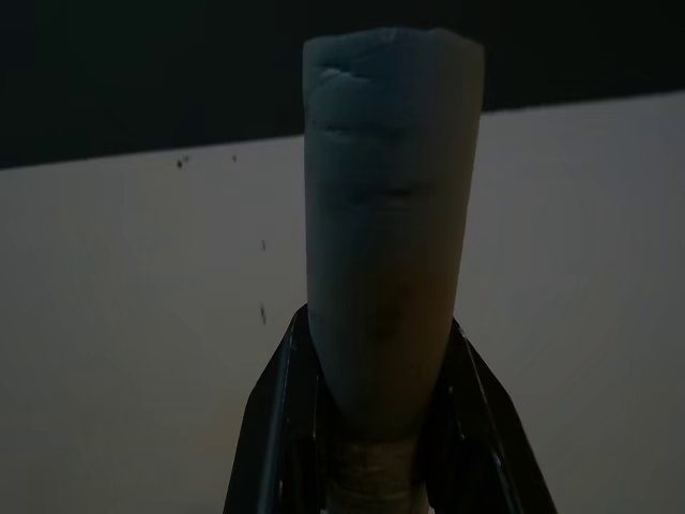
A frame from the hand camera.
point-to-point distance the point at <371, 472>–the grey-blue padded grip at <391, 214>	4.6 centimeters.
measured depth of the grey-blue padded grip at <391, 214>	5.8 centimeters.
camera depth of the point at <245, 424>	6.8 centimeters.
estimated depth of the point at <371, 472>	7.5 centimeters.
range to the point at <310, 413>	6.5 centimeters.
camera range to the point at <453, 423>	6.6 centimeters.
